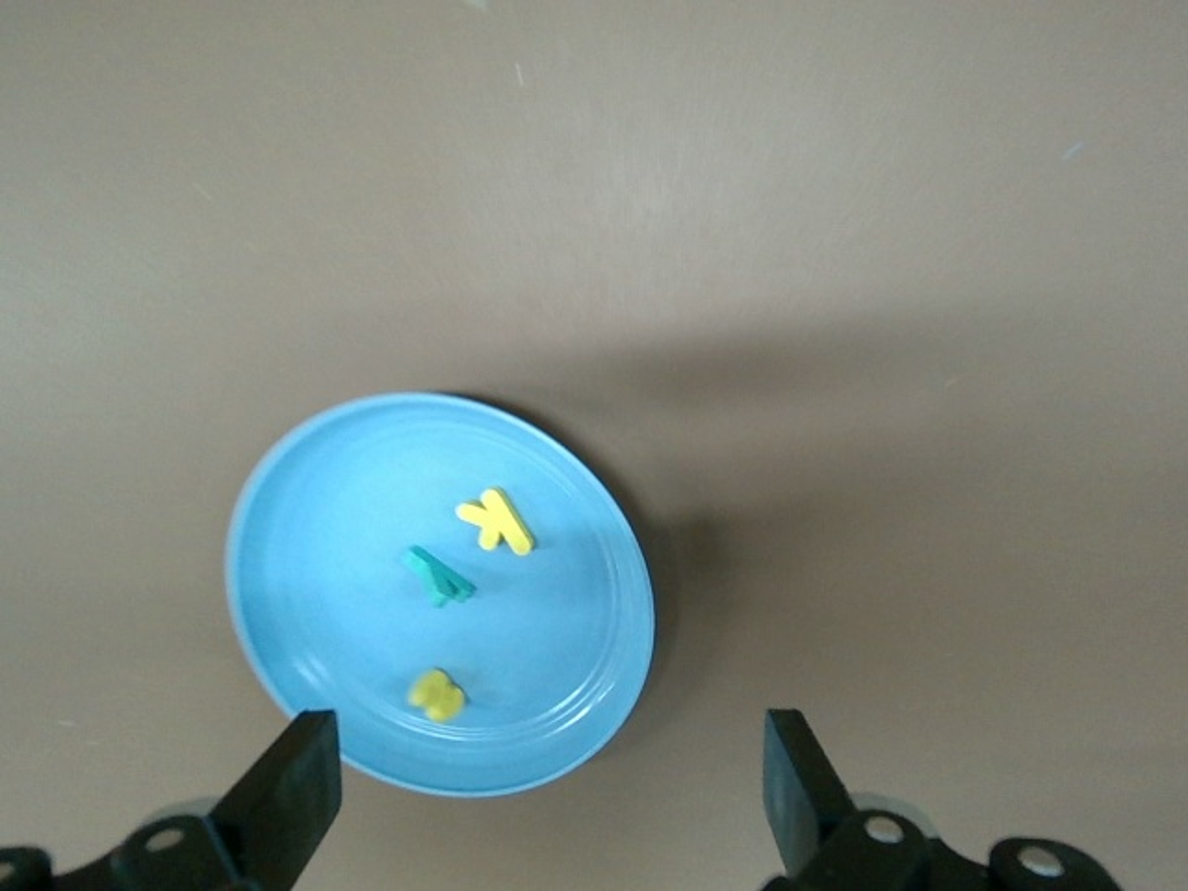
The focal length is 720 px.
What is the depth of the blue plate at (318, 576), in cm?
32.2
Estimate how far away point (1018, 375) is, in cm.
29.0
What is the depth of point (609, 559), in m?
0.316
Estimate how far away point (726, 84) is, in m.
0.276
